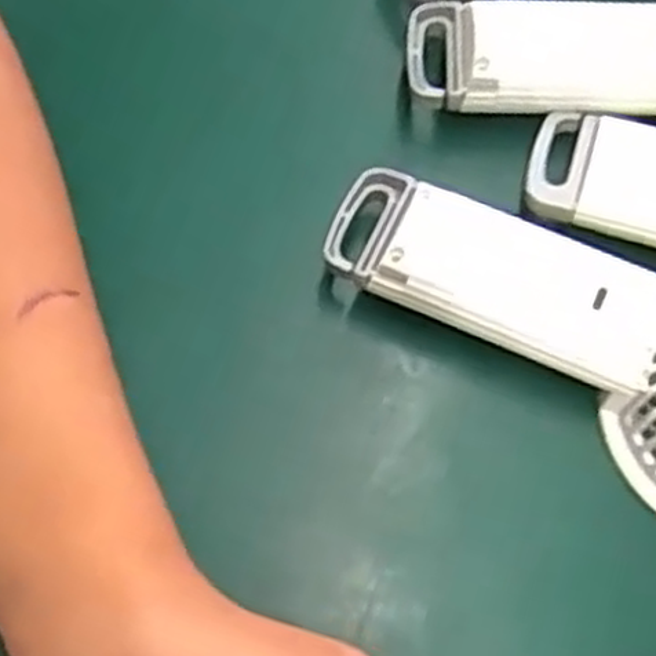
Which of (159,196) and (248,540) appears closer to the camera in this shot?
(248,540)

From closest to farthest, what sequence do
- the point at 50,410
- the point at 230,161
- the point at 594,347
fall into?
the point at 50,410
the point at 594,347
the point at 230,161

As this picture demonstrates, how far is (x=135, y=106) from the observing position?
678mm

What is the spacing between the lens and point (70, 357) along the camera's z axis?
10.22 inches

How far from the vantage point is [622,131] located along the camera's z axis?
0.326 m

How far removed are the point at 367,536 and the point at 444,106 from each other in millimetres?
149

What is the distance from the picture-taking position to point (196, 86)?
650 millimetres

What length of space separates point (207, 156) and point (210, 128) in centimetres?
1.9

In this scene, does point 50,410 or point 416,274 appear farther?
point 416,274

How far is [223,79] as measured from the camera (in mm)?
632

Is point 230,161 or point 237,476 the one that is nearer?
point 237,476

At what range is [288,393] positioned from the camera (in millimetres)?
321

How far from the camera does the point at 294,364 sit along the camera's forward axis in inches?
12.87

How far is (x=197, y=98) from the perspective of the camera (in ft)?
2.135

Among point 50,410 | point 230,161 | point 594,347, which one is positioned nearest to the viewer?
point 50,410

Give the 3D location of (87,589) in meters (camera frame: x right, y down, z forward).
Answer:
(-0.057, 0.062, 0.232)

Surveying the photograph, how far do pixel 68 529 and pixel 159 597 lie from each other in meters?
0.029

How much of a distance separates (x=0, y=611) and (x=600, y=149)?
23.3cm

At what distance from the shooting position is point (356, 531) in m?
0.295

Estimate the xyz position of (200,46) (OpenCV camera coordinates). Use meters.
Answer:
(-0.080, -0.179, 0.626)

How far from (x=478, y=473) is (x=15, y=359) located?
0.465 feet

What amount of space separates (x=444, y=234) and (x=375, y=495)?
84 millimetres

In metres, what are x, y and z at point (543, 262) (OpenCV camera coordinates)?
(0.067, -0.020, 0.298)
